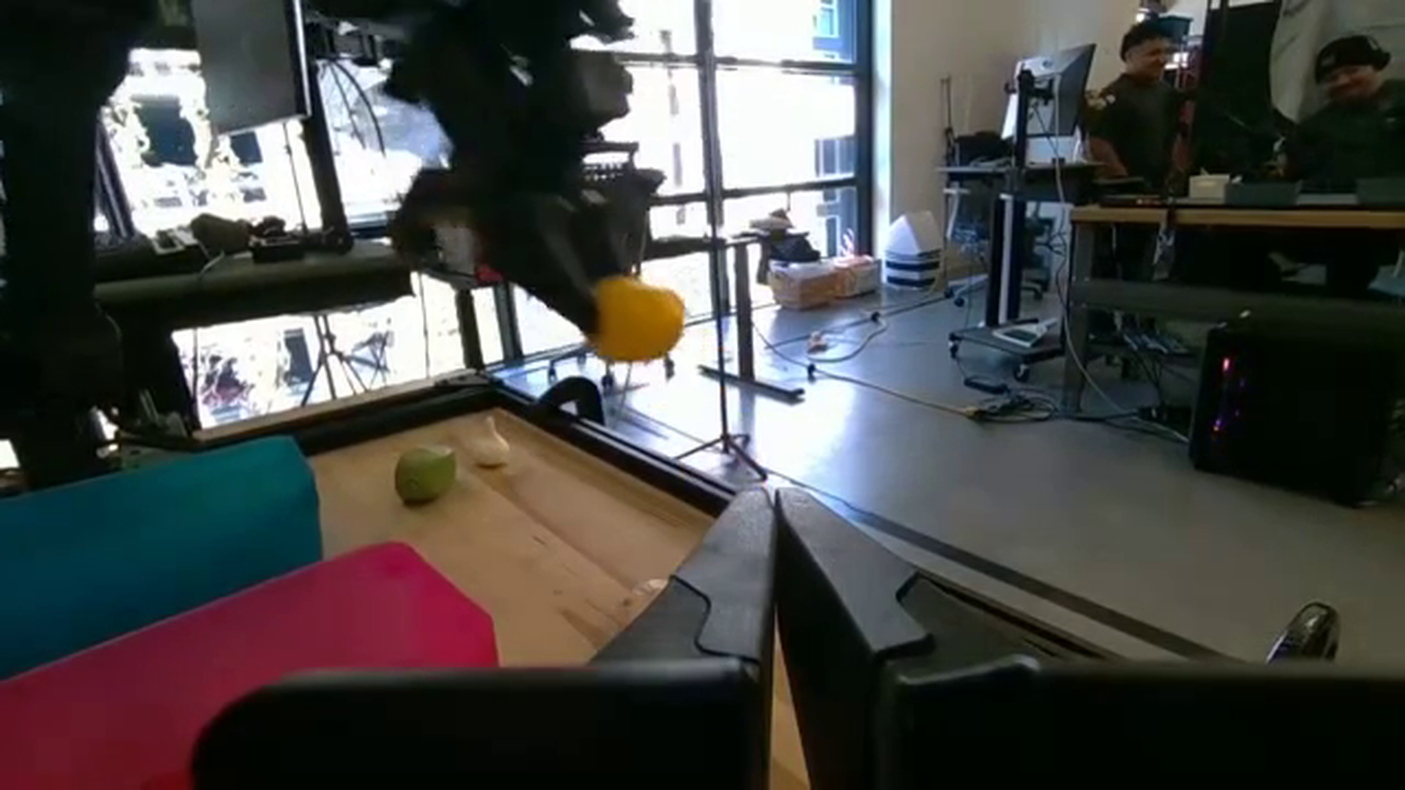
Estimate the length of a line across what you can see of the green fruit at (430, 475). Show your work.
Physical span ≈ 4.5 cm
Endpoints: (396, 475), (455, 475)
Span in the image = 455 − 396 = 59 px
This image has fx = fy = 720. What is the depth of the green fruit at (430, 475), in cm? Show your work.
Depth = focal length × physical span / span in the image = 720 × 4.5 / 59 = 54.9 cm
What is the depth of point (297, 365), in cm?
282.6
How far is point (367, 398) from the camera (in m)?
0.801
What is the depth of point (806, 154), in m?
4.467
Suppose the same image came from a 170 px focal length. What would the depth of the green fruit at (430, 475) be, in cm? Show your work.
Depth = focal length × physical span / span in the image = 170 × 4.5 / 59 = 13.0 cm
